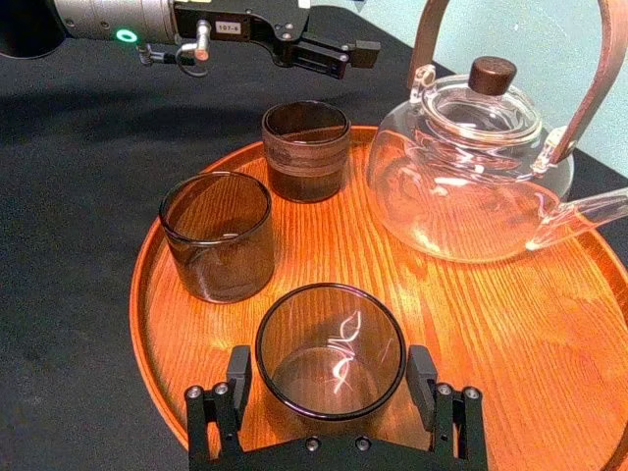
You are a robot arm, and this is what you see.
Input: I want to know how far the spot at column 610, row 106 is from the camera. Answer in a sentence.
Output: By my estimate, the spot at column 610, row 106 is 37.4 cm from the camera.
Input: Which one is deeper in the image, the spot at column 467, row 131 or the spot at column 410, row 373? Answer in a sentence.
Output: Of the spot at column 410, row 373 and the spot at column 467, row 131, the one with the larger depth is the spot at column 467, row 131.
Input: Let me check the distance from the spot at column 595, row 235 to the spot at column 358, row 250. Reply in plain English.
Output: Straight-line distance, the spot at column 595, row 235 to the spot at column 358, row 250: 17.9 cm.
Input: Find the distance between the spot at column 595, row 235 and the camera. Answer in a sentence.
Output: The range from the camera to the spot at column 595, row 235 is 28.8 cm.
Input: is the spot at column 358, row 250 closer than 10 cm to the camera
Return a boolean.
Output: false
Input: How distant is the spot at column 470, row 211 from the spot at column 410, row 373? Answer in a sentence.
Output: The spot at column 410, row 373 and the spot at column 470, row 211 sit about 12.5 cm from each other.
Input: Check: the spot at column 470, row 211 nearer than 60 cm to camera? Return a boolean.
Output: true
Input: What's the camera depth reading for the spot at column 611, row 158? Answer in a sentence.
Output: The depth of the spot at column 611, row 158 is 38.8 cm.
